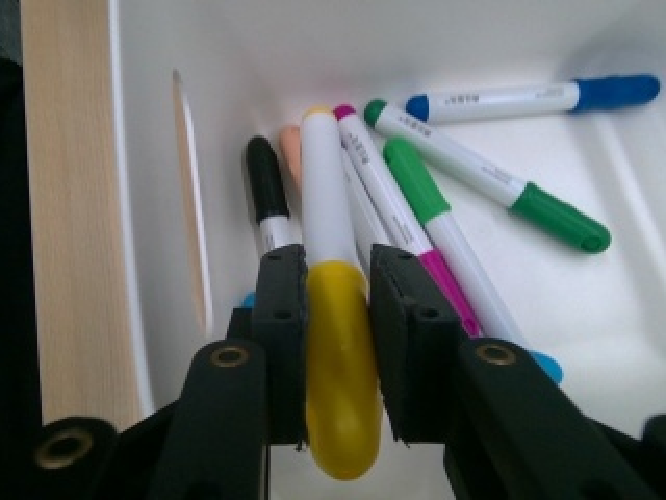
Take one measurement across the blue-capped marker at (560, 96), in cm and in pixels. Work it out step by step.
Actual size ≈ 12.8 cm
Endpoints: (409, 111), (657, 88)
Apparent size = √((657 - 409)² + (111 - 88)²) = 249 px
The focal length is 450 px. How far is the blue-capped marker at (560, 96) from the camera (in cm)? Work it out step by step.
Depth = focal length × actual size / apparent size = 450 × 12.8 / 249 = 23.1 cm
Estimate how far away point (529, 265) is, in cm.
22.9
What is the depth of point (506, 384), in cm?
6.2
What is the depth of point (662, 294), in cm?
22.5
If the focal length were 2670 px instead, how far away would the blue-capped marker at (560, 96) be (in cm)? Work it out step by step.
Depth = focal length × actual size / apparent size = 2670 × 12.8 / 249 = 137.3 cm
